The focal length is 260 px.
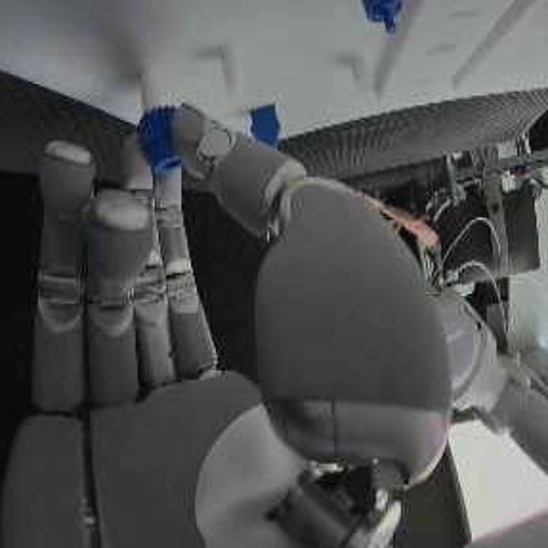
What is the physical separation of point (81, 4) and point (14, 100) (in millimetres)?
72

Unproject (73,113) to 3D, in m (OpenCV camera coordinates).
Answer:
(-0.113, -0.072, 0.104)

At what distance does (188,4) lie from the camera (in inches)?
2.57

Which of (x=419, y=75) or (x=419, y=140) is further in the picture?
(x=419, y=140)

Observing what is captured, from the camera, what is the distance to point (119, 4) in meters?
0.05

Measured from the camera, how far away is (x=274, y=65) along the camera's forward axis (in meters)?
0.12

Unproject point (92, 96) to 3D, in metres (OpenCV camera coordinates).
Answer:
(-0.089, -0.070, 0.093)

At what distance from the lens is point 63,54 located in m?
0.06

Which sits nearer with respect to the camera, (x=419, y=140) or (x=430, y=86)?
(x=430, y=86)

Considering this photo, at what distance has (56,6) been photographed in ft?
0.14

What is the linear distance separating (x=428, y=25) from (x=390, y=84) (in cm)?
6.5

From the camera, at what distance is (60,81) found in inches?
2.86

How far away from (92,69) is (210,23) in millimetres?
55

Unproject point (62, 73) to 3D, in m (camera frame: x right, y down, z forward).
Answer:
(-0.088, -0.067, 0.069)

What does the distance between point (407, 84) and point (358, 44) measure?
0.246ft

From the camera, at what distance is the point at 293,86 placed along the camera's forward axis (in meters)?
0.14

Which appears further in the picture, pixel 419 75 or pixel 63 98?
pixel 419 75

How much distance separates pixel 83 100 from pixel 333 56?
0.441ft

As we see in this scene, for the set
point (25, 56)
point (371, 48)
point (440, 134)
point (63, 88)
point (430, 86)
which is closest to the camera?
point (25, 56)

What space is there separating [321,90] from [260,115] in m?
0.04

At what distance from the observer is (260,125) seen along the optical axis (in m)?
0.16

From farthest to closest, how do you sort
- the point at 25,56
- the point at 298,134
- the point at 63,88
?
the point at 298,134, the point at 63,88, the point at 25,56

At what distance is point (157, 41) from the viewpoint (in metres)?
0.08
